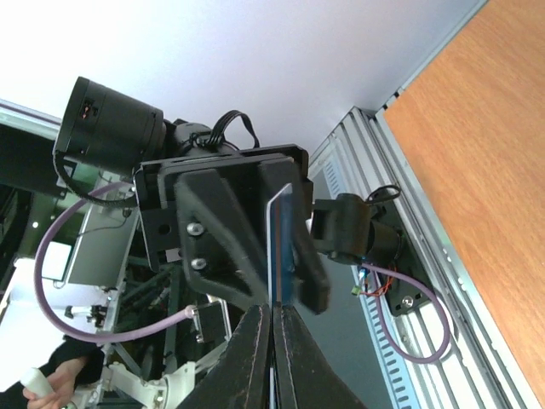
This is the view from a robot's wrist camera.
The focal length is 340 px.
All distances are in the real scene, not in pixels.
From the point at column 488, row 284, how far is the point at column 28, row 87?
750 millimeters
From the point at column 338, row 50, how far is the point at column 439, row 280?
413 millimeters
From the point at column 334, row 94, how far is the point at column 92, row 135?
533 millimeters
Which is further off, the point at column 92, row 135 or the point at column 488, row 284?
the point at column 488, row 284
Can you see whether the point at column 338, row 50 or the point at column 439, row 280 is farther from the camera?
the point at column 338, row 50
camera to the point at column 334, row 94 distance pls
655 millimeters
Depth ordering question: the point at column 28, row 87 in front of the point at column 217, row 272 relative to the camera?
nope
